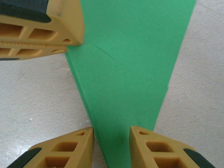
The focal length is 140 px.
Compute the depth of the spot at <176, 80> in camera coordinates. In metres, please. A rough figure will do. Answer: 0.12 m.
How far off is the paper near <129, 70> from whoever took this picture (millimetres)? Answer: The paper near <129, 70> sits about 115 mm away.
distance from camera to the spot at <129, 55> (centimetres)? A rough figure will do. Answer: It's roughly 12 cm from the lens.
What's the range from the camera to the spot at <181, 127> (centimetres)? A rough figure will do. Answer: I'd estimate 11 cm.
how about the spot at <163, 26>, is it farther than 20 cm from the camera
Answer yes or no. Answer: No
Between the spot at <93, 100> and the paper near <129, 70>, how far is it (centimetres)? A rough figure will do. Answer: Around 4 cm, point to point.
